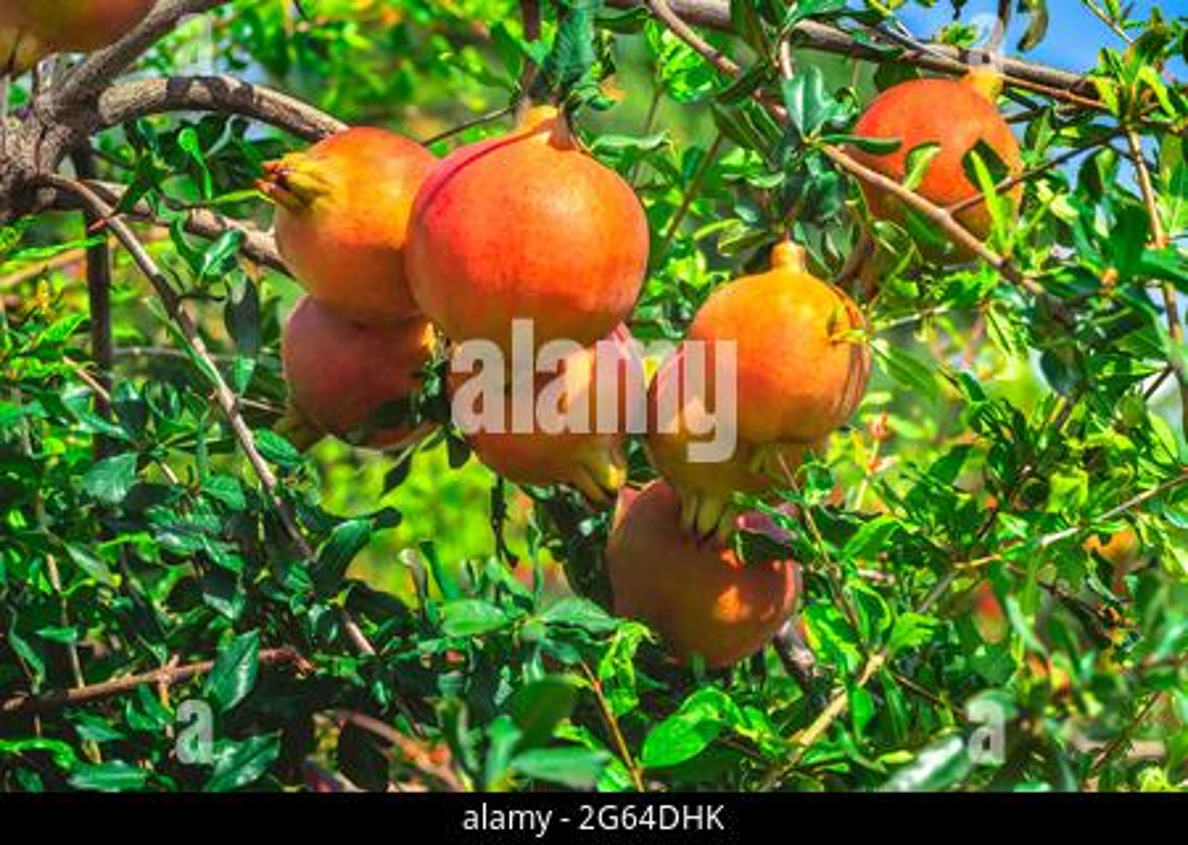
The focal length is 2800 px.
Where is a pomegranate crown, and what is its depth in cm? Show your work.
Position in the image: (294, 180)
Edges: (257, 180), (331, 183)
Apparent span = sqrt((331 - 257)^2 + (183 - 180)^2) = 74 px
Physical span ≈ 3.0 cm
Distance from the camera = focal length * physical span / apparent span = 2800 * 3.0 / 74 = 113.5 cm
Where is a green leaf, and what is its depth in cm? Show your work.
Position in the image: (933, 769)
Edges: (883, 790), (967, 751)
Apparent span = sqrt((967 - 883)^2 + (790 - 751)^2) = 93 px
Physical span ≈ 3.0 cm
Distance from the camera = focal length * physical span / apparent span = 2800 * 3.0 / 93 = 90.3 cm
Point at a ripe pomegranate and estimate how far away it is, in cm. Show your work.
Position in the image: (526, 238)
Edges: (410, 244), (648, 233)
Apparent span = sqrt((648 - 410)^2 + (244 - 233)^2) = 238 px
Physical span ≈ 8.8 cm
Distance from the camera = focal length * physical span / apparent span = 2800 * 8.8 / 238 = 103.5 cm
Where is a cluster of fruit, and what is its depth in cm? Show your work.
Position in the image: (584, 294)
Edges: (278, 246), (859, 400)
Apparent span = sqrt((859 - 278)^2 + (400 - 246)^2) = 601 px
Physical span ≈ 23.6 cm
Distance from the camera = focal length * physical span / apparent span = 2800 * 23.6 / 601 = 110.0 cm
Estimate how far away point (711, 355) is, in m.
1.080
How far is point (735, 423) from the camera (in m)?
1.085
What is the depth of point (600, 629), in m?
1.073
